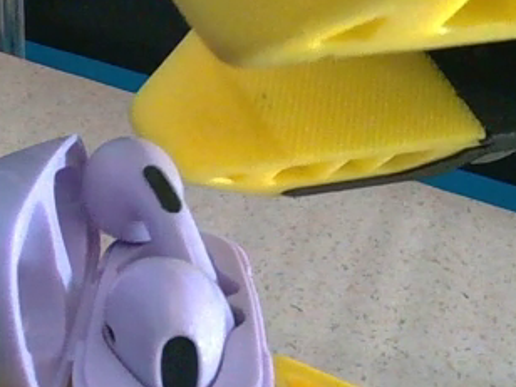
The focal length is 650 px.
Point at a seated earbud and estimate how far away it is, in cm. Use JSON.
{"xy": [168, 317], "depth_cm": 6.1}
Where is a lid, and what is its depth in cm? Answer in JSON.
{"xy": [4, 250], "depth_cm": 6.1}
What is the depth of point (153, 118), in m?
0.106
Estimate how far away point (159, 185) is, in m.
0.070
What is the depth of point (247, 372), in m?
0.062
